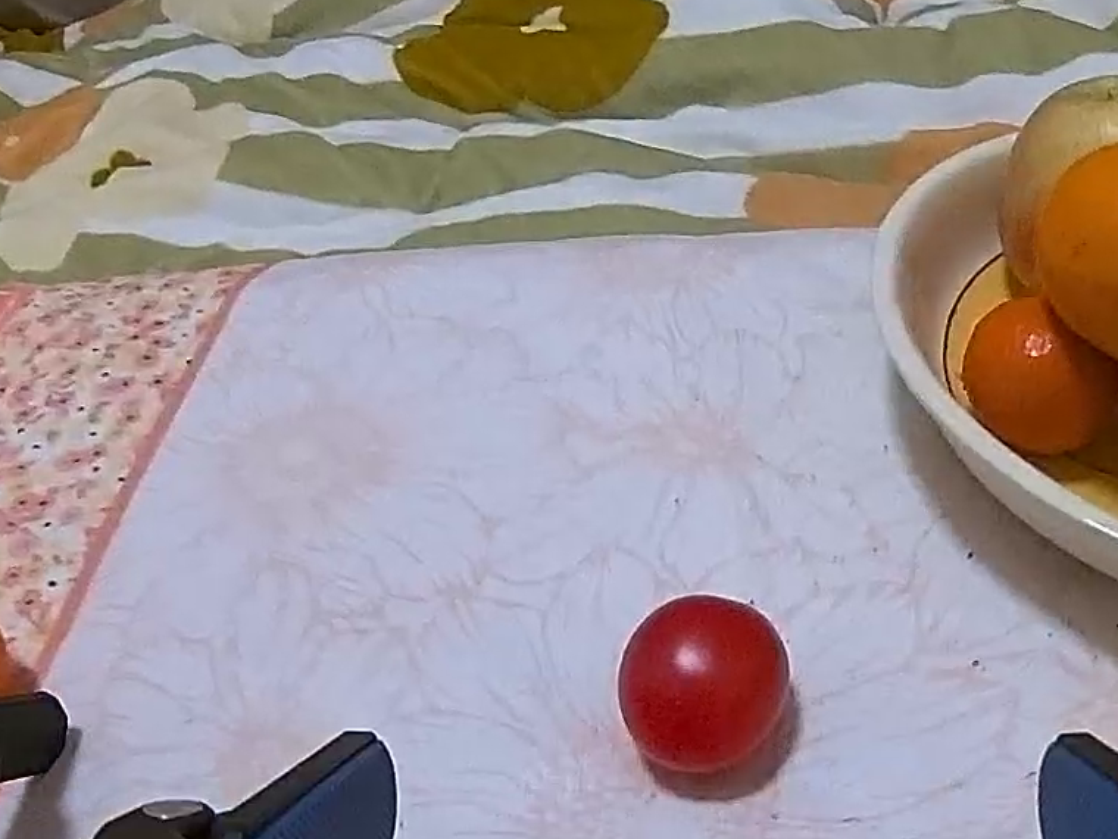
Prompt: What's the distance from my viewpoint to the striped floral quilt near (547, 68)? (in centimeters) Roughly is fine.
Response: Maybe 86 centimeters.

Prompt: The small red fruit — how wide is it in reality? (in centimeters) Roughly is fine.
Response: Somewhere near 3 centimeters.

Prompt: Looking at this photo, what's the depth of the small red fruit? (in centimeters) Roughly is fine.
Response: Roughly 20 centimeters from the viewpoint.

